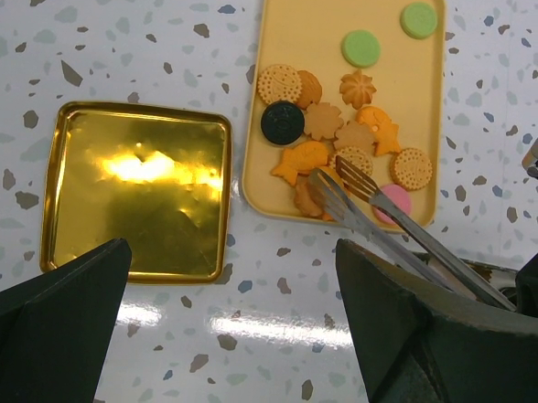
From the camera's view, to reach the orange fish-shaped cookie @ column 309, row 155, which way must the yellow tray @ column 140, row 174 travel horizontally?
right
For the round lattice biscuit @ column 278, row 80, the stationary target, which direction must the yellow tray @ column 140, row 174 be moved horizontally in the image?
right
To place the round lattice biscuit at the yellow tray @ column 140, row 174, would a person move it down or up in the picture?
down
From the orange fish-shaped cookie, is the round lattice biscuit down or up in the frame?
up
If we drive the gripper forward 5 inches, do the fingertips go past the point where they'd be even with the round lattice biscuit? Return a boolean.
false
Hey, if I nudge the gripper 3 inches forward, are the fingertips going to end up past the orange fish-shaped cookie? Return a boolean.
false
